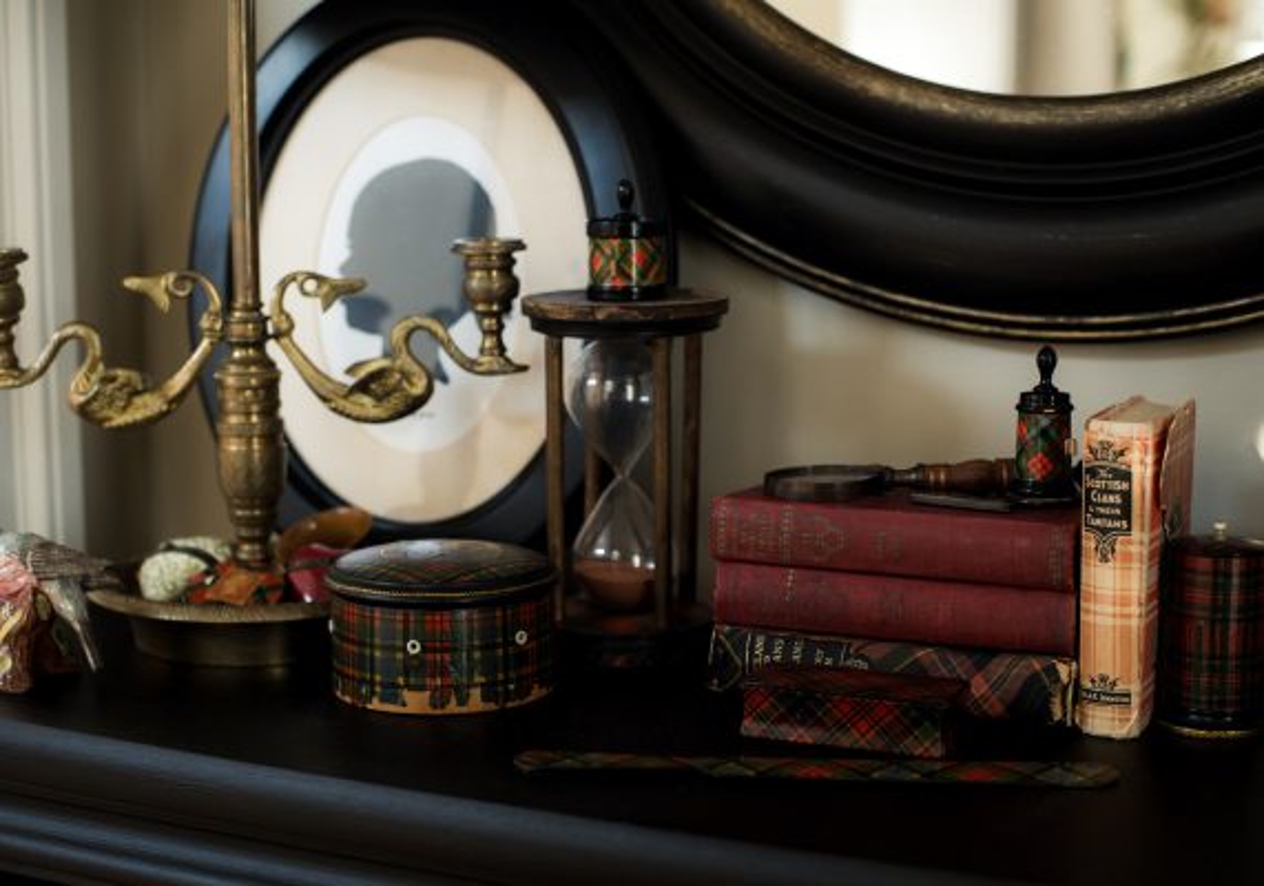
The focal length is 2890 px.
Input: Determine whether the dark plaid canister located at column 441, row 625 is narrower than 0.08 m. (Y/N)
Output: N.
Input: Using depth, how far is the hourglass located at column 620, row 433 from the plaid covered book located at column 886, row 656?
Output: Approximately 0.18 m.
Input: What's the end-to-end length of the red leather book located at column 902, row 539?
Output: Approximately 0.16 m.
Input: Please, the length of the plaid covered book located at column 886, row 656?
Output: Approximately 0.16 m.
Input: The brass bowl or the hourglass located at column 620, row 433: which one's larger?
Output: The hourglass.
